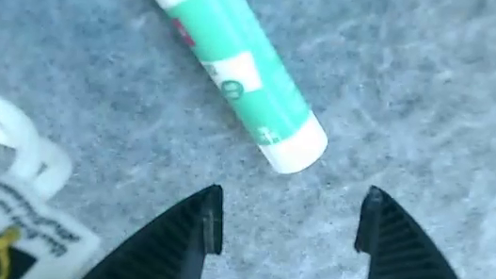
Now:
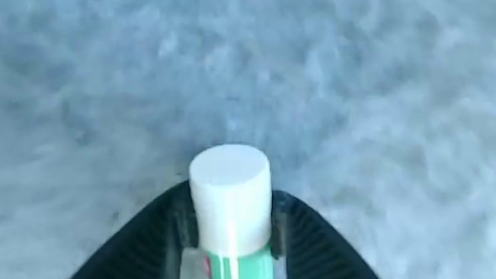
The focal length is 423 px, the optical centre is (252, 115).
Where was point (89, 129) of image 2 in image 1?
[168, 154]
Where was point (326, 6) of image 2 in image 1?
[353, 54]
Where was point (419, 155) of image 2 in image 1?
[427, 162]
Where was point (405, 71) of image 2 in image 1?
[413, 98]
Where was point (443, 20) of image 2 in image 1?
[439, 61]
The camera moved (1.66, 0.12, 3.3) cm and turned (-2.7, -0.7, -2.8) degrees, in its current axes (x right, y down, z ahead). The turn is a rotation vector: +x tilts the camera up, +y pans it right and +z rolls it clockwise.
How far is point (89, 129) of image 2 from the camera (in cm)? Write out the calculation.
Match in image 1: (168, 154)
Lens distortion: small
With the camera's turn undone = (168, 154) rotated by (2.7, 0.7, 2.8) degrees = (172, 130)
Shift in x = 172 - 89 = 83 px
Pixels from centre = 172 - 252 = -80 px
Depth = (focal length * move right - pixels from centre * move ahead) / shift = (423 * 1.66 - (-80) * 3.3) / 83 = (702.18 - (-264)) / 83 = 966.18 / 83 = 11.6 cm
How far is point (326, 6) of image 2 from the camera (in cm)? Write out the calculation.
Match in image 1: (353, 54)
Lens distortion: small
With the camera's turn undone = (353, 54) rotated by (2.7, 0.7, 2.8) degrees = (363, 38)
Shift in x = 363 - 326 = 37 px
Pixels from centre = 363 - 252 = 111 px
Depth = (focal length * move right - pixels from centre * move ahead) / shift = (423 * 1.66 - 111 * 3.3) / 37 = (702.18 - 366.3) / 37 = 335.88 / 37 = 9.1 cm
